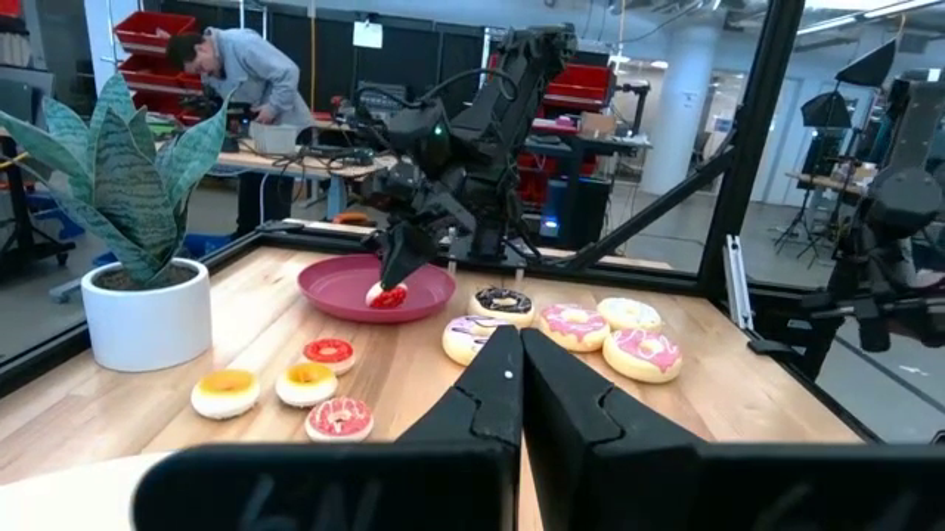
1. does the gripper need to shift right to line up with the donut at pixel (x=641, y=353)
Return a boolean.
true
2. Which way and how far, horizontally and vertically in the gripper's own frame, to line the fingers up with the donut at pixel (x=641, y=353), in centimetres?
right 15.9 cm / down 19.4 cm
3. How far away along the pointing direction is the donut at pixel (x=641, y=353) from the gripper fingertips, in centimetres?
33.9 cm
